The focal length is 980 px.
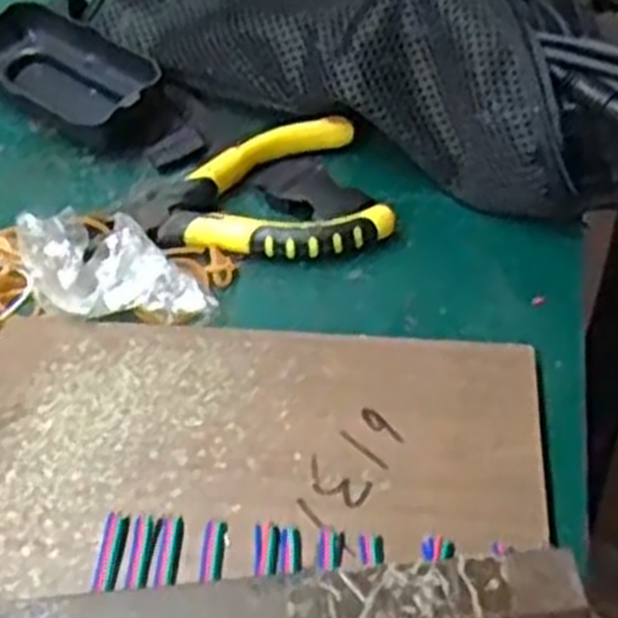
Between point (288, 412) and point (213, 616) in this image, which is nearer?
point (213, 616)

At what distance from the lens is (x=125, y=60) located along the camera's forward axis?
0.473m

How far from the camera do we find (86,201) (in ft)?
1.439

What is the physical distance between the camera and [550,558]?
0.926ft

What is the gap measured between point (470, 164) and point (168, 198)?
0.130 m

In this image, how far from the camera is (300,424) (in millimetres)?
339

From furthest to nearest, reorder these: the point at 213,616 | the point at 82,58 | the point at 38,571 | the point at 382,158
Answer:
the point at 82,58, the point at 382,158, the point at 38,571, the point at 213,616

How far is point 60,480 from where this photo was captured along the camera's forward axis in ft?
1.068

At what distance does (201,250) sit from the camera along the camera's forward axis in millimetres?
403

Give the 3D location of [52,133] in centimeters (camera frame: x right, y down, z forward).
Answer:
(-12.3, -8.4, 46.9)

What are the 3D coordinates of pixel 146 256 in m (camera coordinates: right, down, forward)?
(-0.064, -0.021, 0.386)

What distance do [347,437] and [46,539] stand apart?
0.342 feet

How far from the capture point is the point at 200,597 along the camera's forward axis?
0.276 meters

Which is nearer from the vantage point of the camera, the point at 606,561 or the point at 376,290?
the point at 376,290

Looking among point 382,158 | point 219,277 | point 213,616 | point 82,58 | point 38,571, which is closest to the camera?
point 213,616

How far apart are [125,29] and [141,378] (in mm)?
211

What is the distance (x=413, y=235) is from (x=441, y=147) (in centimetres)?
4.0

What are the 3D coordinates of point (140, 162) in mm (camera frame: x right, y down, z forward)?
(-78, -68, 453)

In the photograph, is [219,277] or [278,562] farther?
[219,277]

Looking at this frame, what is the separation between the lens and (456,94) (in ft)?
1.330

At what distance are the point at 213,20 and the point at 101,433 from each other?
220 mm

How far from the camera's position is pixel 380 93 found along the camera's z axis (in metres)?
0.417

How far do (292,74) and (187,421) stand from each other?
0.174 m
